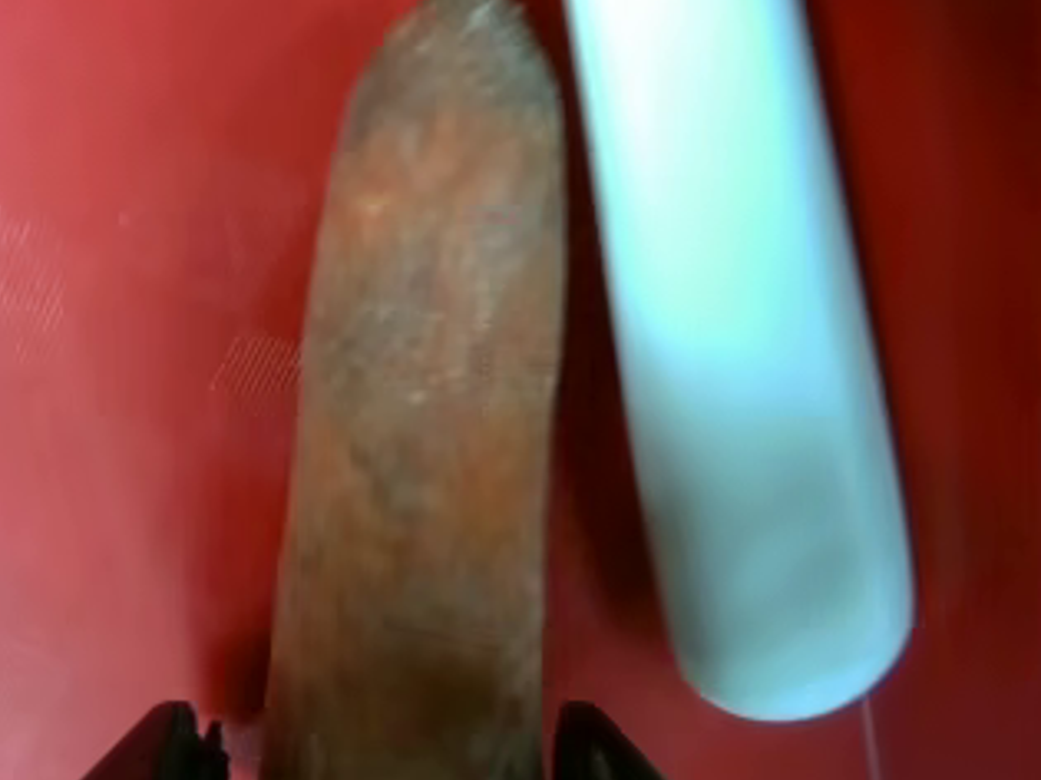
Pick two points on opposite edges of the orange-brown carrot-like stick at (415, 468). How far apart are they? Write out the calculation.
Real span ≈ 1.9 cm
Edges: (294, 464), (549, 474)
Span in pixels = √((549 − 294)² + (474 − 464)²) = 255 px
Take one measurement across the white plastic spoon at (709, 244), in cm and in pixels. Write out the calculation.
Real span ≈ 1.8 cm
Edges: (607, 262), (851, 221)
Span in pixels = √((851 − 607)² + (262 − 221)²) = 247 px
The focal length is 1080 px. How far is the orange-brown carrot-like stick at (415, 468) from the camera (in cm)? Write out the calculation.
Distance from the camera = focal length × real span / span in pixels = 1080 × 1.9 / 255 = 8.0 cm
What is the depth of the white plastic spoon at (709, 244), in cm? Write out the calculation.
Distance from the camera = focal length × real span / span in pixels = 1080 × 1.8 / 247 = 7.9 cm
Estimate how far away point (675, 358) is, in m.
0.081
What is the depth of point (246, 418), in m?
0.092
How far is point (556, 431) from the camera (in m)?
0.089
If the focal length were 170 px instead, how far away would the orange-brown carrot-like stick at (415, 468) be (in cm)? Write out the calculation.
Distance from the camera = focal length × real span / span in pixels = 170 × 1.9 / 255 = 1.3 cm
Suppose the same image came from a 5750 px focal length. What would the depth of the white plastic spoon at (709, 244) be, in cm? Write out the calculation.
Distance from the camera = focal length × real span / span in pixels = 5750 × 1.8 / 247 = 41.9 cm
